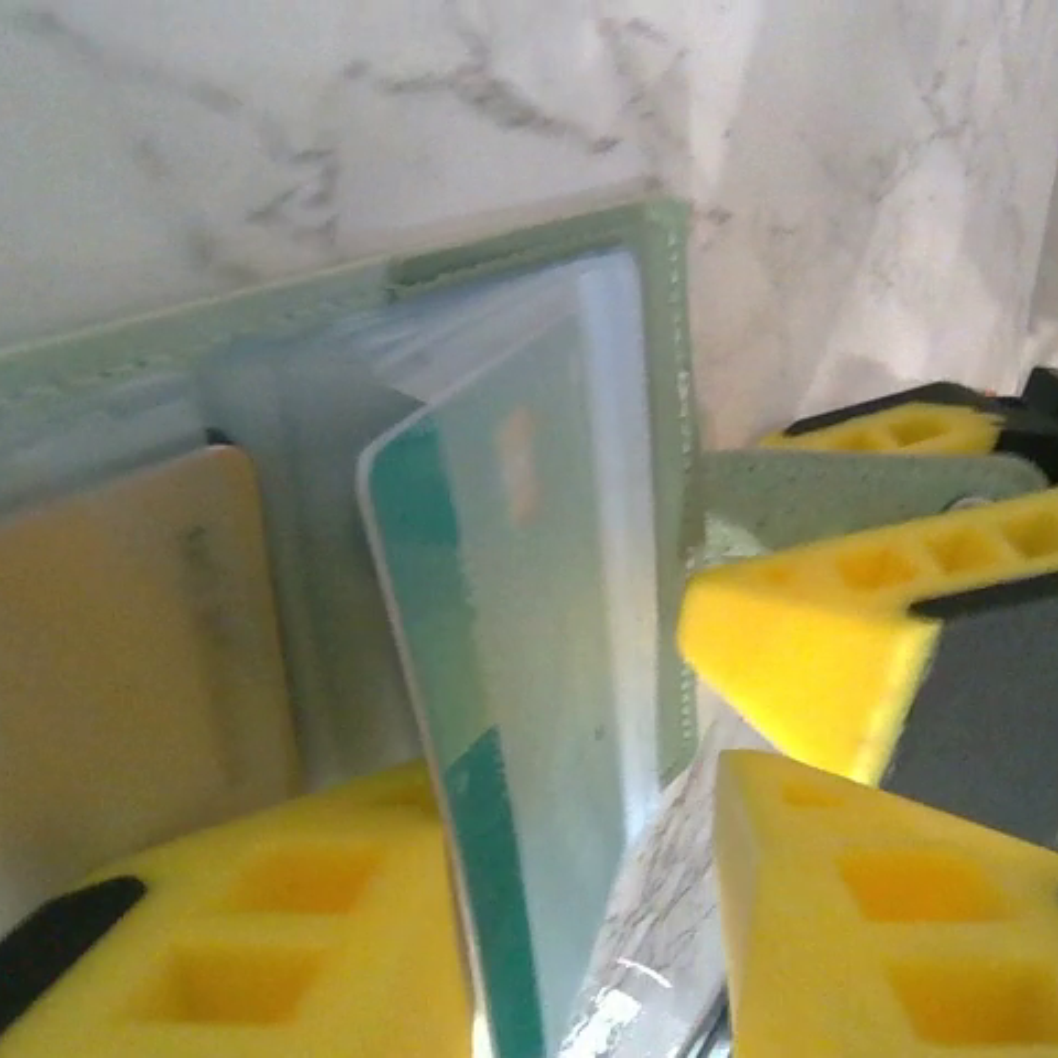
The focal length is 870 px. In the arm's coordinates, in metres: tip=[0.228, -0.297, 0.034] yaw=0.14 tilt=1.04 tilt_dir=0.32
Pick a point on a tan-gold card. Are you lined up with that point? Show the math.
Tan-gold card: at (47, 664)
Spot straight below the gripper: (540, 769)
Offset right in the image ≈ -0.041 m
Offset up in the image ≈ 0.029 m
Image right, in the arm's axes = (cos(yaw), sin(yaw)) = (cos(0.14), sin(0.14)) = (0.990, 0.140)
Image up, in the arm's axes = (-sin(yaw), cos(yaw)) = (-0.140, 0.990)
Move = offset right × image right + offset up × image up = -0.041 × (0.990, 0.140) + 0.029 × (-0.140, 0.990) = (-0.045, 0.023) m
Target = tip + move = (0.228, -0.297) + (-0.045, 0.023) = (0.183, -0.274) m
Distance to move = √((-0.045)² + 0.023²) = 0.051 m
Lined up (within 0.02 m)? 0.051 ≥ 0.02, so no
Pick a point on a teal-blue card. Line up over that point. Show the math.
Teal-blue card: at (534, 664)
Spot straight below the gripper: (540, 769)
Offset right in the image ≈ 0.004 m
Offset up in the image ≈ 0.012 m
Image right, in the arm's axes = (cos(yaw), sin(yaw)) = (cos(0.14), sin(0.14)) = (0.990, 0.140)
Image up, in the arm's axes = (-sin(yaw), cos(yaw)) = (-0.140, 0.990)
Move = offset right × image right + offset up × image up = 0.004 × (0.990, 0.140) + 0.012 × (-0.140, 0.990) = (0.002, 0.012) m
Target = tip + move = (0.228, -0.297) + (0.002, 0.012) = (0.230, -0.285) m
Distance to move = √(0.002² + 0.012²) = 0.012 m
Lined up already (within 0.02 m)? 0.012 < 0.02, so yes
